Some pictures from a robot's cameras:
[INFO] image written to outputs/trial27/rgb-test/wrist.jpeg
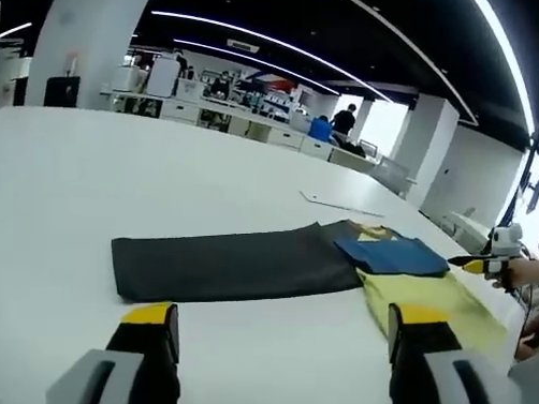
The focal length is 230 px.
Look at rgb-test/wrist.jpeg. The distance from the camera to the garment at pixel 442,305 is 0.28 m.
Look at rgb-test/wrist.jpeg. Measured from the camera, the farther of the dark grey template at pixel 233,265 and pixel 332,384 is the dark grey template at pixel 233,265.
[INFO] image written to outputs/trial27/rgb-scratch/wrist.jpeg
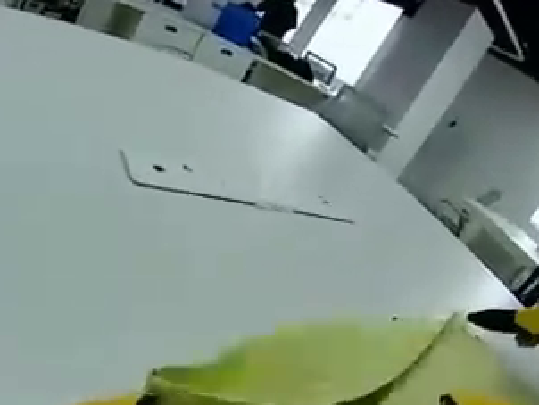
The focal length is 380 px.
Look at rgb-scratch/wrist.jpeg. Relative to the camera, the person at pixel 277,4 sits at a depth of 4.23 m.
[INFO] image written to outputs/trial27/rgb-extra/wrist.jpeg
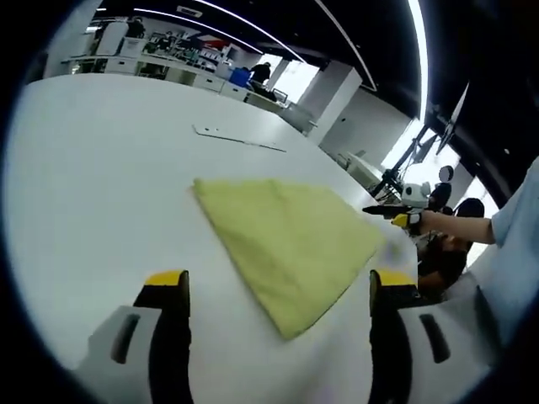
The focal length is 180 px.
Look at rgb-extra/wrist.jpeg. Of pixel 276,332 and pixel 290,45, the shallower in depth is pixel 276,332.
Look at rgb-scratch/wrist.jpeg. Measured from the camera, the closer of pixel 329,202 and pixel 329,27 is pixel 329,202.
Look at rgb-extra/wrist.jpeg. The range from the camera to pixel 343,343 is 0.13 m.
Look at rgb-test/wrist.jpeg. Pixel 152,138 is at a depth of 0.61 m.
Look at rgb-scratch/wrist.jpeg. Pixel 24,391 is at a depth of 0.11 m.
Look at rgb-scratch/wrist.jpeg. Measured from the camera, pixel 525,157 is 3.97 m away.
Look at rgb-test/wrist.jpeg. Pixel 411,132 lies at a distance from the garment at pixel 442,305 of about 4.75 m.
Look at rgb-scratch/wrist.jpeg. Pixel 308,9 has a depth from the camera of 5.98 m.
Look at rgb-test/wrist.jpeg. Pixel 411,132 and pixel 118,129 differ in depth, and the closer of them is pixel 118,129.
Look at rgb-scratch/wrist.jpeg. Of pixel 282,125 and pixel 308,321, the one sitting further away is pixel 282,125.
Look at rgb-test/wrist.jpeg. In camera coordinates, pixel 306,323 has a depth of 0.20 m.
